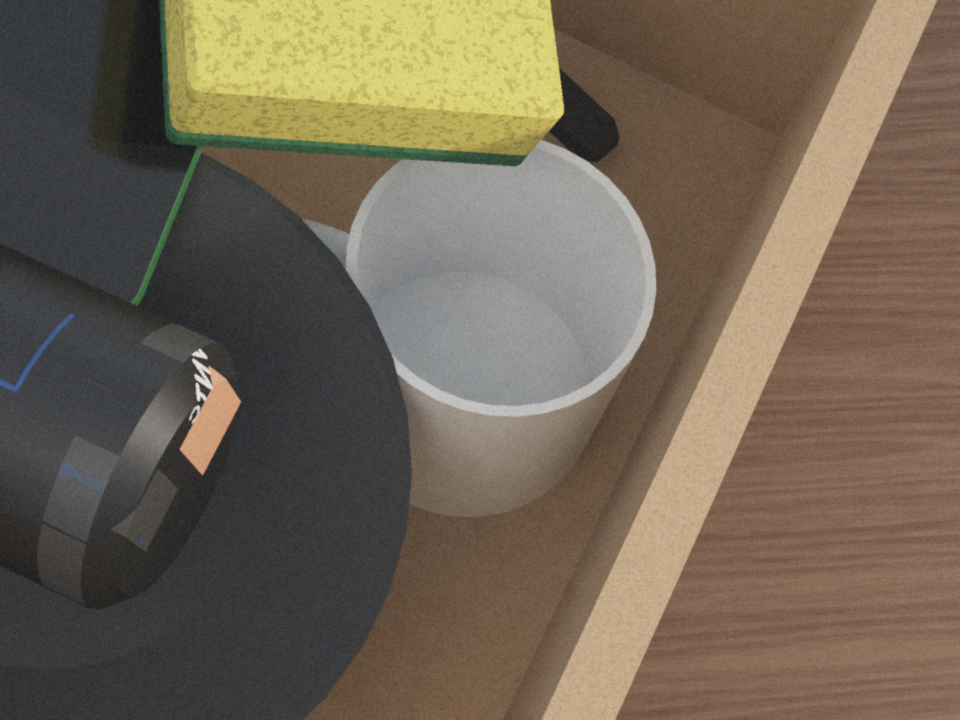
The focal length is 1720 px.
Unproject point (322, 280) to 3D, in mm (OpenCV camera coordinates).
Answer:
(-43, -22, 466)

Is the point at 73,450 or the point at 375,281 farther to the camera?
the point at 375,281

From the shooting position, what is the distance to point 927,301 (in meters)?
0.600

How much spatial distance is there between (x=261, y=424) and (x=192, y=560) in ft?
0.135

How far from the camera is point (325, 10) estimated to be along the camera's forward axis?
16.87 inches

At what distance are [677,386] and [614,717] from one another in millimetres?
135

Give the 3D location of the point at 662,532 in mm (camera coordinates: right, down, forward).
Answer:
(40, 38, 374)

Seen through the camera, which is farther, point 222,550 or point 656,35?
point 656,35

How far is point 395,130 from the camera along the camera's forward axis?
1.448ft

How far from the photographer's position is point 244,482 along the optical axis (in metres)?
0.464

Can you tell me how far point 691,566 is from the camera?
1.812 ft

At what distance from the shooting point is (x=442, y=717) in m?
0.520

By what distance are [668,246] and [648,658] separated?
0.143 meters

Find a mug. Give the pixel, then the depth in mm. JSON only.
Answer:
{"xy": [500, 316], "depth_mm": 569}

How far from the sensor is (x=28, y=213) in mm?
436

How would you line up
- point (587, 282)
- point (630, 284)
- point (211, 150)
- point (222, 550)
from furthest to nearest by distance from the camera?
point (211, 150), point (587, 282), point (630, 284), point (222, 550)

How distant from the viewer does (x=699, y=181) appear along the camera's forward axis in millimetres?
603

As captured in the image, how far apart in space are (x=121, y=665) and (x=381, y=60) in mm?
168
